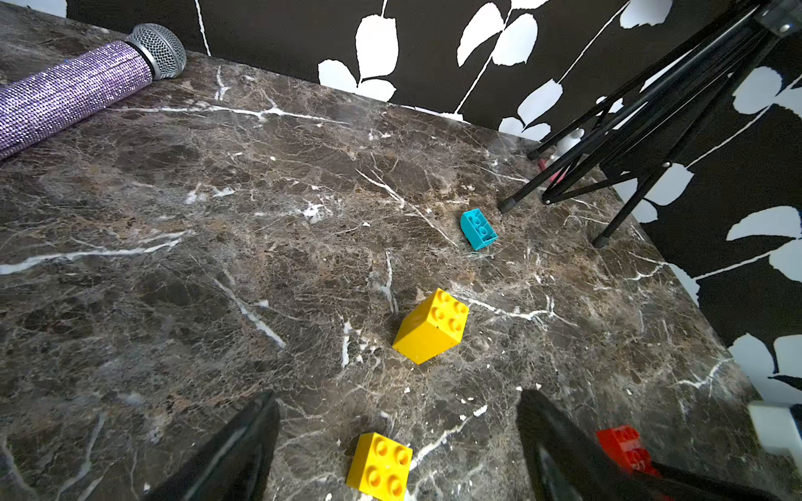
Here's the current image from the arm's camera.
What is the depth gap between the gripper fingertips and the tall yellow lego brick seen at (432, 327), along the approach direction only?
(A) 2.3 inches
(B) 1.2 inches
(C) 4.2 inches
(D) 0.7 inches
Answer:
C
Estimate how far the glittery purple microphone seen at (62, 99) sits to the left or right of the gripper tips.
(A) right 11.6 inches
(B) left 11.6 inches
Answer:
B
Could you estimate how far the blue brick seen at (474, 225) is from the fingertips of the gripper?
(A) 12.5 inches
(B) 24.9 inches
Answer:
A
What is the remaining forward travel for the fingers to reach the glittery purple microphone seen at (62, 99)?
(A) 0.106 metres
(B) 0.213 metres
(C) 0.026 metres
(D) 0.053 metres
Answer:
B
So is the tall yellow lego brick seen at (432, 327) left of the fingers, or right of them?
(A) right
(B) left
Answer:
A
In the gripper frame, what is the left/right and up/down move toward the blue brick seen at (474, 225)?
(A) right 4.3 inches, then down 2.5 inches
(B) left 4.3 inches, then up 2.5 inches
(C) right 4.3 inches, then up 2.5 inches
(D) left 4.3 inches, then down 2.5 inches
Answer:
A
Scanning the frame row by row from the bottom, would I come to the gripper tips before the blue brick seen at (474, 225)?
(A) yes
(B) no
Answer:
A
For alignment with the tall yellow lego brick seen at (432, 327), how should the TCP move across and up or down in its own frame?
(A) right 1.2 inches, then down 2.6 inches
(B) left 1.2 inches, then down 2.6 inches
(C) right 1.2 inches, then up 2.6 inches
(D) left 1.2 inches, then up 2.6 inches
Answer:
A
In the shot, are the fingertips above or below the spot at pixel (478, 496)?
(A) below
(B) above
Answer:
B
